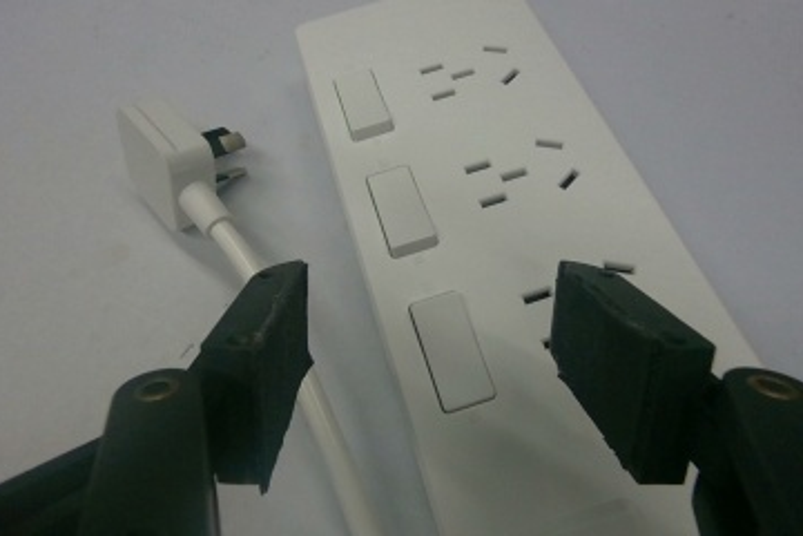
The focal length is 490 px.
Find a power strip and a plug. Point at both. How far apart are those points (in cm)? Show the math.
Power strip: pixel (491, 184), depth ≈ 14.3 cm
Plug: pixel (177, 157), depth ≈ 14.9 cm
Offset across the image ≈ 9.6 cm
Depth offset = 14.9 - 14.3 = 0.6 cm
Straight-line distance = √(offset across the image² + depth offset²) = √(9.6² + 0.6²) = 9.6 cm
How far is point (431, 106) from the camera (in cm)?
15.9
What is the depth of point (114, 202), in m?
0.185
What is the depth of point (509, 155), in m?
0.147
